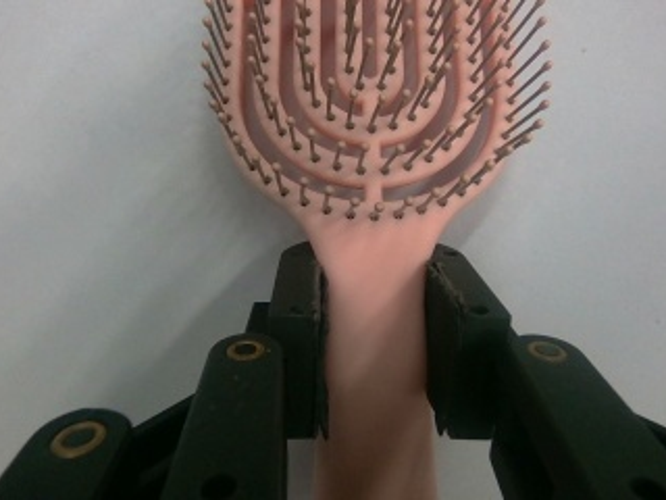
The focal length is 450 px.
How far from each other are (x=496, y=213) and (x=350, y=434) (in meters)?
0.07

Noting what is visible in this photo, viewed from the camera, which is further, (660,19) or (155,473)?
(660,19)

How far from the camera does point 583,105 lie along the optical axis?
11.8cm

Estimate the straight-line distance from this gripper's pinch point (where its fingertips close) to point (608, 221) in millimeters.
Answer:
64

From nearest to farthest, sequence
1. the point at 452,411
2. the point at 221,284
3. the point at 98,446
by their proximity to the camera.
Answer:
the point at 98,446 < the point at 452,411 < the point at 221,284

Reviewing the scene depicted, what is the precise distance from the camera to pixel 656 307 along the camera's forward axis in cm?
11.5

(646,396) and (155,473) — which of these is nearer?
(155,473)

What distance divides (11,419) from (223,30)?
0.11 m

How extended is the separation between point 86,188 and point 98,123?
0.056ft

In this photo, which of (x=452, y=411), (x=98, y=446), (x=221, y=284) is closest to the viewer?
(x=98, y=446)

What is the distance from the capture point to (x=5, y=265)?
11.3cm

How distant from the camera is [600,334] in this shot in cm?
11.4

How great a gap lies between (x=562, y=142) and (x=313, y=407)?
9.2 cm

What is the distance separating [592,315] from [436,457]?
0.183ft

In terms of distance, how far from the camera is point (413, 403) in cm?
8.8

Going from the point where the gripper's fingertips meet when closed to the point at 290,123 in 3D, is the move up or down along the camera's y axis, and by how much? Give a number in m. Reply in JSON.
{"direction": "up", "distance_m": 0.030}

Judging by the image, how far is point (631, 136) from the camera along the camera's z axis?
118mm

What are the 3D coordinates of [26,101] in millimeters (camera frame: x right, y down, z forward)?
(-80, -39, 116)

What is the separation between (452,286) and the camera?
8.1cm

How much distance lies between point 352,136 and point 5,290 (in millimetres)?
96

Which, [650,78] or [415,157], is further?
[650,78]

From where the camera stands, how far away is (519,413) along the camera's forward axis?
0.07 meters

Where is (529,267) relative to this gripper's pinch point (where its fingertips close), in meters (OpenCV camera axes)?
(0.041, -0.003, 0.001)

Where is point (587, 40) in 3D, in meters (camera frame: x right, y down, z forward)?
(0.067, -0.055, 0.119)

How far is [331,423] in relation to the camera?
88 millimetres

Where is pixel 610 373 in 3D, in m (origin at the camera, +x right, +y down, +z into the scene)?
(0.070, 0.031, 0.113)

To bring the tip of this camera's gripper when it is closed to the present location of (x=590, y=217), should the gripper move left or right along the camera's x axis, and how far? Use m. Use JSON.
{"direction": "right", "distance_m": 0.057}
